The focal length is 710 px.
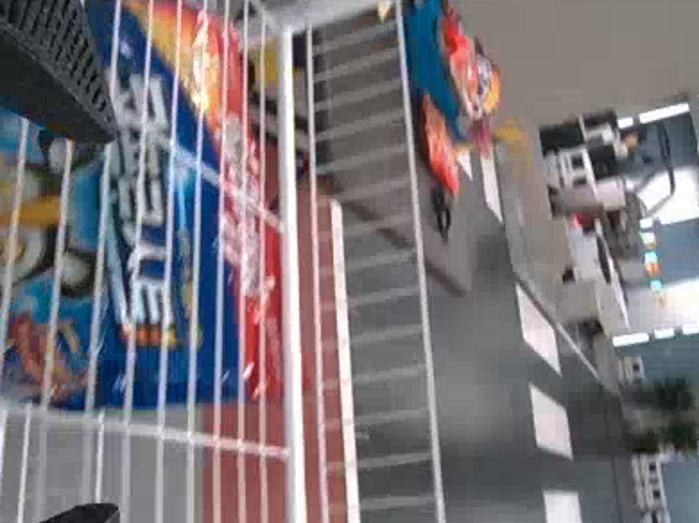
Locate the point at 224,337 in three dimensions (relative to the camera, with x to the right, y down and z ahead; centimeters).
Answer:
(-7.8, 4.9, 45.0)

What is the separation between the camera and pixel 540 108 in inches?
89.52

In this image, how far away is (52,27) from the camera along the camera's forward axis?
133 millimetres

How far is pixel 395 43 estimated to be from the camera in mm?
1475

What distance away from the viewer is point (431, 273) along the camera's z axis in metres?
1.532

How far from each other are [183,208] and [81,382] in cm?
12.3

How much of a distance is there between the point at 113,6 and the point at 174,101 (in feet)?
0.231

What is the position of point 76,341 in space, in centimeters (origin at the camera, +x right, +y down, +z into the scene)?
(-16.1, 4.8, 42.5)

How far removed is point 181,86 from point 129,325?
0.161m

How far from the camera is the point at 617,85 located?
2175 mm

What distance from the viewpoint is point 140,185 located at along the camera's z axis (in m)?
0.447

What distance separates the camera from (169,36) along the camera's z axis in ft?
1.564

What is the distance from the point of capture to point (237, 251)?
0.474 metres

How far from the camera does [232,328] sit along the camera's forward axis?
1.487ft

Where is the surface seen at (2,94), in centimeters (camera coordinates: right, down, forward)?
(-6.5, -3.1, 14.0)

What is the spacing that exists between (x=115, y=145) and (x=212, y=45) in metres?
0.105
